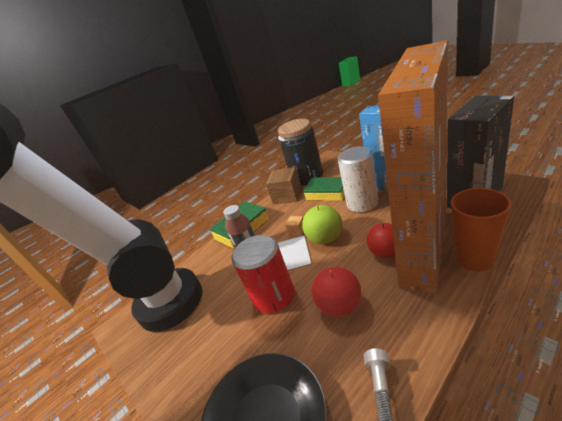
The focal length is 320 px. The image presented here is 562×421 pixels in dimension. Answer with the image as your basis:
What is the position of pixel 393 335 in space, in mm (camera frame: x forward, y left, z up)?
(427, -151, -168)

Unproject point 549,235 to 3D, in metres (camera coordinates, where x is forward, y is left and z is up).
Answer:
(1.259, -1.059, -0.099)

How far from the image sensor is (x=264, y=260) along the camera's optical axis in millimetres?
455

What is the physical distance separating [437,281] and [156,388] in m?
0.439

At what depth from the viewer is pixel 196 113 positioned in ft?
8.652

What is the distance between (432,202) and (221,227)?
0.451 meters

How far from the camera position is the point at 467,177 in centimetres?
53.7

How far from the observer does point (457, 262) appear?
49.4cm

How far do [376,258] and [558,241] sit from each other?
1.130m

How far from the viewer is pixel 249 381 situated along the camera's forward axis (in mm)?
421

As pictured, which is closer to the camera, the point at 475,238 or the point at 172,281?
the point at 475,238

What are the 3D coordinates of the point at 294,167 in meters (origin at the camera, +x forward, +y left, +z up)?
(0.771, -0.033, 0.103)

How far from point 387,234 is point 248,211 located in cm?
32.4

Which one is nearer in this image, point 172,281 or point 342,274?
point 342,274

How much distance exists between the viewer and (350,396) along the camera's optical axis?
1.250 feet

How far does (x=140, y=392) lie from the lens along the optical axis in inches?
18.21

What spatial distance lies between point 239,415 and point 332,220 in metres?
0.328

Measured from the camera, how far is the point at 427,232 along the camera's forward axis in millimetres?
402

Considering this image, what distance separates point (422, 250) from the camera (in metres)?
0.422

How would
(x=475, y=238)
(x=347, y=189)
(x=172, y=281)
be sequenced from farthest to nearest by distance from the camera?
(x=347, y=189)
(x=172, y=281)
(x=475, y=238)

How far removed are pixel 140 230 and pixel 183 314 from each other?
0.159 meters

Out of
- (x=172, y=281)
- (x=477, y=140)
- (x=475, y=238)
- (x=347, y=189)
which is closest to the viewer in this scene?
(x=475, y=238)

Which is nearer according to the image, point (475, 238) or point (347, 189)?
point (475, 238)
